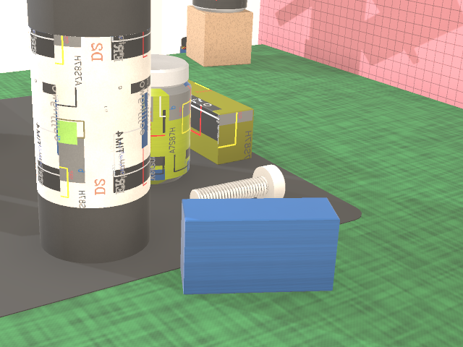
(1) In this picture, how far from the camera is point column 71, row 246 in cm? A rough figure will do. Format: JSON
Solution: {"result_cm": 50}
(2) Would you say the block at column 257, row 245 or the bolt at column 254, row 187 is farther from the camera? Format: JSON
Solution: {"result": "bolt"}
(3) Tell me the distance from the viewpoint to point column 278, row 191. Give it in cm. A rough figure will do. Format: JSON
Solution: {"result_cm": 59}
(4) From this vantage point, how far off is the box at column 219, row 37 in cm? A rough figure will do. Format: JSON
Solution: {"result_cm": 101}
(5) What distance is point column 267, row 280 from the camera at in cm? A rough figure will do. Format: JSON
Solution: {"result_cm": 47}
